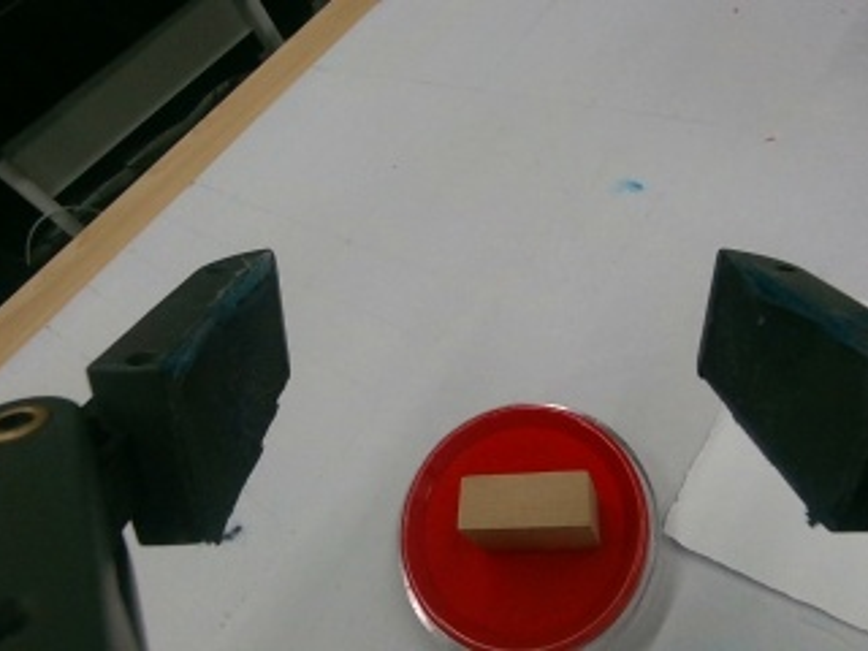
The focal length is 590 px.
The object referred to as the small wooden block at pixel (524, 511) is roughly 3.6 centimetres long.
